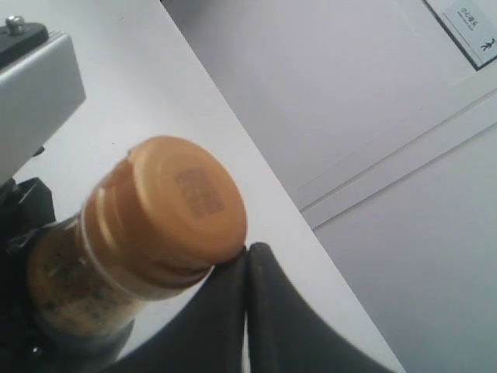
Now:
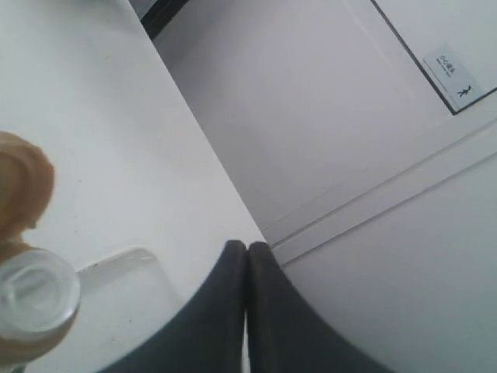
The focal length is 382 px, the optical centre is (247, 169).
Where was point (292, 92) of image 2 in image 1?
[305, 57]
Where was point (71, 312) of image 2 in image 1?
moved
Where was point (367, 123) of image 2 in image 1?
[386, 85]
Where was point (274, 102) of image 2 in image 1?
[286, 69]
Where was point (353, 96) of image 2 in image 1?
[370, 57]
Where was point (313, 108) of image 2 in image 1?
[328, 72]
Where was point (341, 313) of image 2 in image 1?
[364, 279]
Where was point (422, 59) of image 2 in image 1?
[441, 13]
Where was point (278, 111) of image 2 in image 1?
[291, 78]
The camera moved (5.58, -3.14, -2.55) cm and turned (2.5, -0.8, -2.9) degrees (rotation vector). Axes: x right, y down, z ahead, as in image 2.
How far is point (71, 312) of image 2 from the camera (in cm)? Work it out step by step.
In image 1: it moved, so can't triangulate
Depth ≈ 13.5 cm
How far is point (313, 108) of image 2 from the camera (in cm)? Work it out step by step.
In image 1: (328, 72)
Lens distortion: small
Without the rotation = (328, 72) rotated by (-2.5, 0.8, 2.9) degrees = (337, 94)
Shift in x = 337 − 313 = 24 px
Pixels from centre = 337 − 247 = 90 px
Depth = (focal length × move right − pixels from centre × move ahead) ÷ shift = (382 × 5.58 − 90 × (-2.55)) ÷ 24 = (2131.56 − (-229.5)) ÷ 24 = 2361.06 ÷ 24 = 98.4 cm
